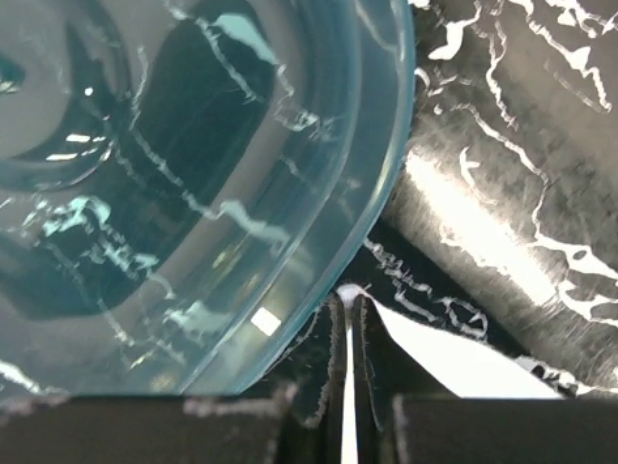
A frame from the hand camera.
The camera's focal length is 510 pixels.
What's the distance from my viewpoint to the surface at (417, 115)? 20.2 cm
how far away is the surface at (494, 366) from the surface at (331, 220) 10.6 cm
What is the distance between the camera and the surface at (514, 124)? 19.9 cm
